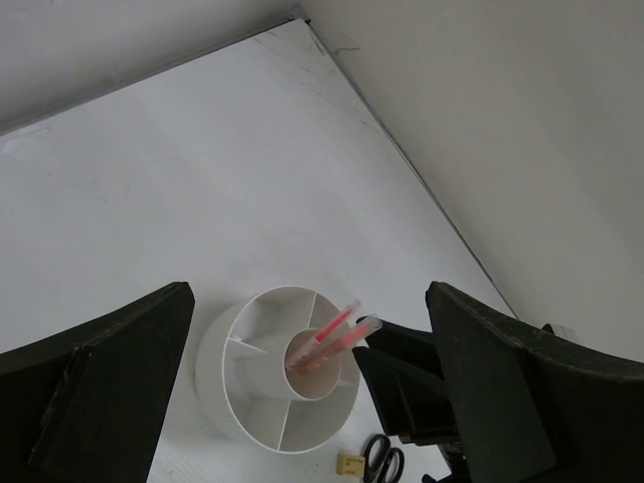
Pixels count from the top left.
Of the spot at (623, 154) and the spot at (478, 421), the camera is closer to the spot at (478, 421).
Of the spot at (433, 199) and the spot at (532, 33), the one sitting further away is the spot at (433, 199).
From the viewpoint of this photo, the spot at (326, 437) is 36 cm away.
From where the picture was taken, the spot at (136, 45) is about 44 cm away.
